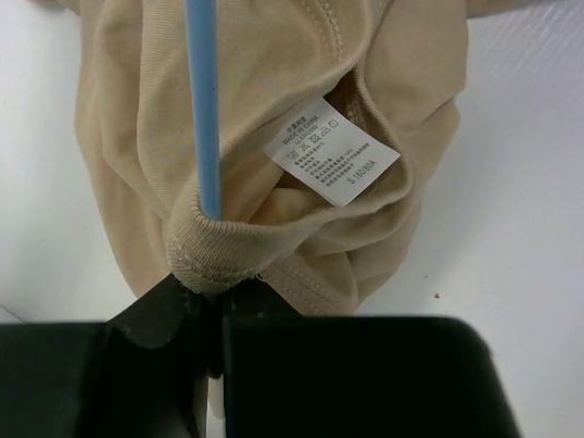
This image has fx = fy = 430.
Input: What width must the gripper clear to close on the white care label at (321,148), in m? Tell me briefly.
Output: The span of the white care label at (321,148) from edge to edge is 0.031 m.
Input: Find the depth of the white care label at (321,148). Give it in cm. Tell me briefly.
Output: The camera is separated from the white care label at (321,148) by 12.5 cm.
